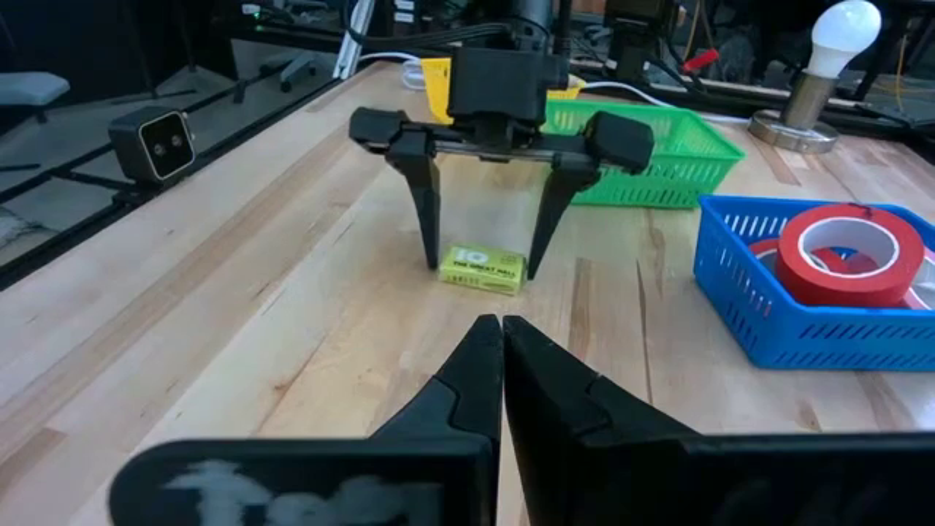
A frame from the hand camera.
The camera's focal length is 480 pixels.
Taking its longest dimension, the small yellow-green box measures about 5.3 centimeters.
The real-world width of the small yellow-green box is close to 2.7 centimeters.
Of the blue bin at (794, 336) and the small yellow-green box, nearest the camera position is the blue bin.
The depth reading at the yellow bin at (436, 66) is 52.3 centimeters.
